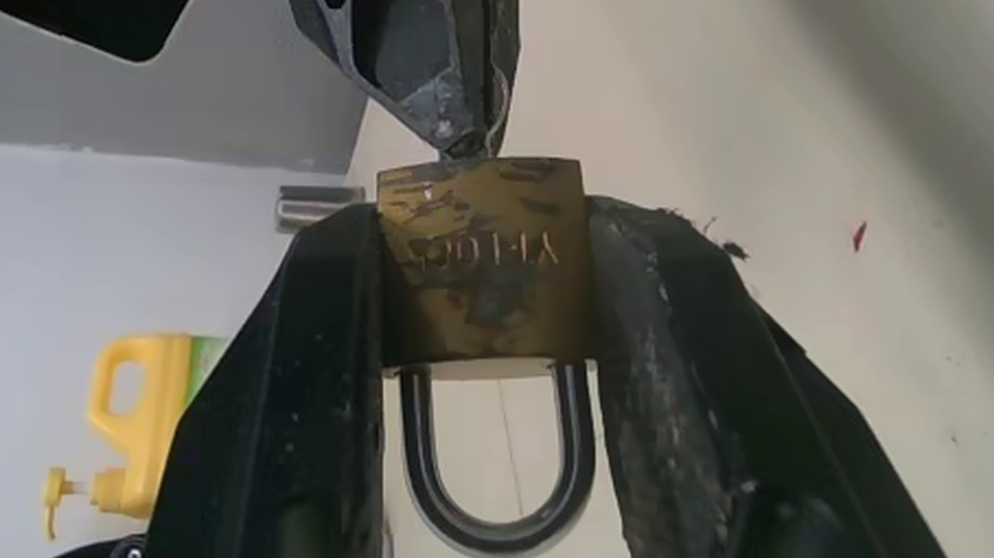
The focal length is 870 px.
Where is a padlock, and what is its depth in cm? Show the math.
Position in the image: (491, 289)
Edge pixels: (484, 161), (496, 557)
Size in pixels = sqrt((496 - 484)^2 + (557 - 161)^2) = 396 px
Actual size ≈ 4.4 cm
Distance = focal length * actual size / size in pixels = 870 * 4.4 / 396 = 9.7 cm
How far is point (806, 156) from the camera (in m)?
0.184
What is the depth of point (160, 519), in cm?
6.0
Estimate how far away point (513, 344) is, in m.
0.088
